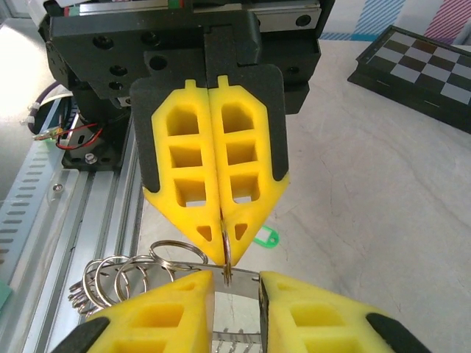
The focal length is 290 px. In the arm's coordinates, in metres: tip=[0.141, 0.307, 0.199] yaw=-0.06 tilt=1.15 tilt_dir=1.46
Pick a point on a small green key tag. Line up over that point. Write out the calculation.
Small green key tag: pixel (266, 237)
Going straight down, the gripper lands: below the image
Gap right in the image ≈ 0.055 m
Gap up in the image ≈ 0.116 m
Image right, in the arm's axes = (cos(yaw), sin(yaw)) = (cos(-0.06), sin(-0.06)) = (0.998, -0.060)
Image up, in the arm's axes = (-sin(yaw), cos(yaw)) = (0.060, 0.998)
Move = gap right × image right + gap up × image up = 0.055 × (0.998, -0.060) + 0.116 × (0.060, 0.998) = (0.062, 0.112) m
Target = tip + move = (0.141, 0.307) + (0.062, 0.112) = (0.203, 0.419) m
Length of the move = √(0.062² + 0.112²) = 0.128 m
Lined up already (within 0.02 m)? 0.128 ≥ 0.02, so no
